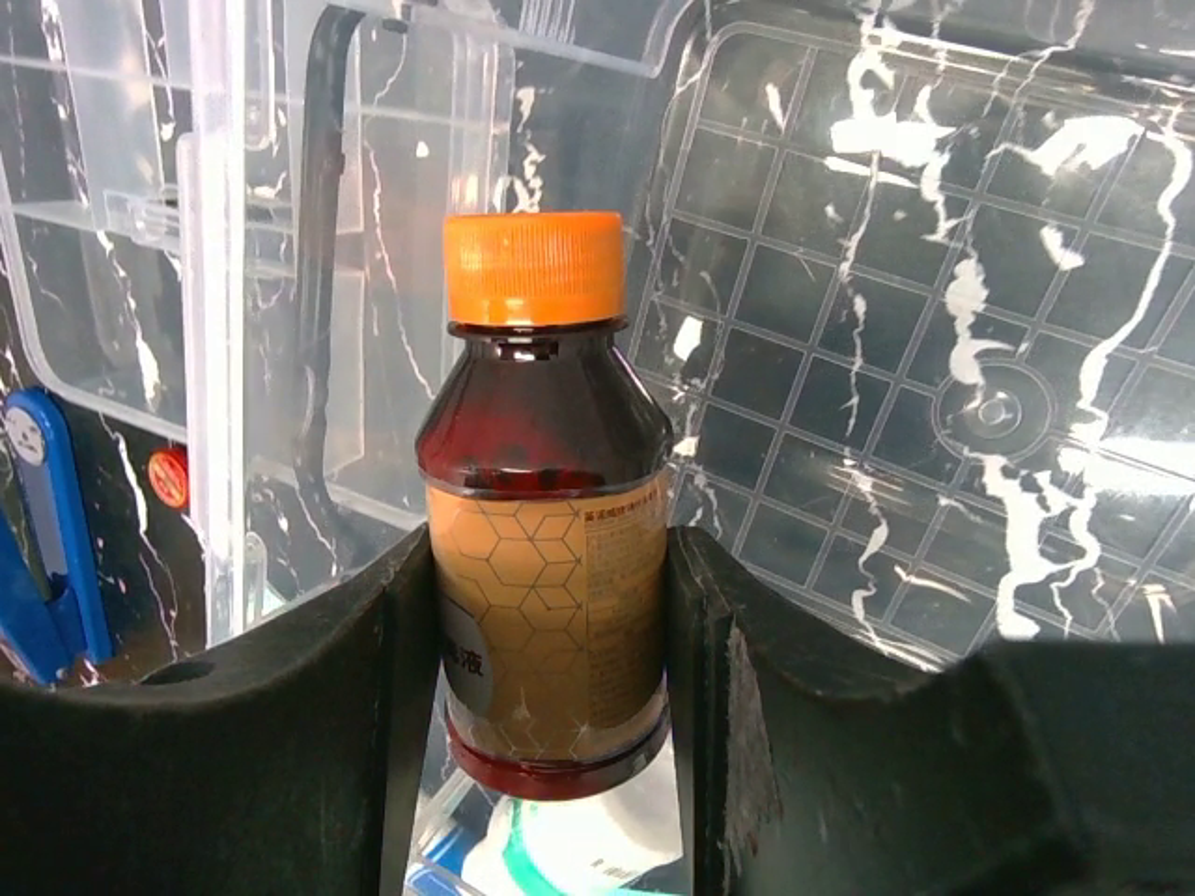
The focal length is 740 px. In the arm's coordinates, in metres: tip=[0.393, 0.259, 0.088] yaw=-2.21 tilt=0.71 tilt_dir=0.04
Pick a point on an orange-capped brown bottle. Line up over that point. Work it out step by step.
Orange-capped brown bottle: pixel (546, 443)
Spot straight below the gripper: (558, 537)
Error right in the image: about 0.013 m
Error up in the image: about 0.030 m
Image right, in the arm's axes = (cos(yaw), sin(yaw)) = (cos(-2.21), sin(-2.21)) = (-0.597, -0.803)
Image up, in the arm's axes = (-sin(yaw), cos(yaw)) = (0.803, -0.597)
Move = error right * image right + error up * image up = 0.013 * (-0.597, -0.803) + 0.030 * (0.803, -0.597) = (0.016, -0.028) m
New position = tip + move = (0.393, 0.259) + (0.016, -0.028) = (0.409, 0.231) m
Length of the move = sqrt(0.016^2 + (-0.028)^2) = 0.032 m
Already lined up (within 0.02 m)? 0.032 >= 0.02, so no
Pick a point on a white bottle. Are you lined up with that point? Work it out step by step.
White bottle: pixel (579, 848)
Spot straight below the gripper: (558, 537)
Error right in the image: about -0.010 m (measured parallel to the ground, though from here the point appears right of the landing spot)
Error up in the image: about -0.117 m
Image right, in the arm's axes = (cos(yaw), sin(yaw)) = (cos(-2.21), sin(-2.21)) = (-0.597, -0.803)
Image up, in the arm's axes = (-sin(yaw), cos(yaw)) = (0.803, -0.597)
Move = error right * image right + error up * image up = -0.010 * (-0.597, -0.803) + (-0.117) * (0.803, -0.597) = (-0.088, 0.078) m
New position = tip + move = (0.393, 0.259) + (-0.088, 0.078) = (0.305, 0.337) m
Length of the move = sqrt((-0.088)^2 + 0.078^2) = 0.118 m
Lined up (within 0.02 m)? 0.118 >= 0.02, so no
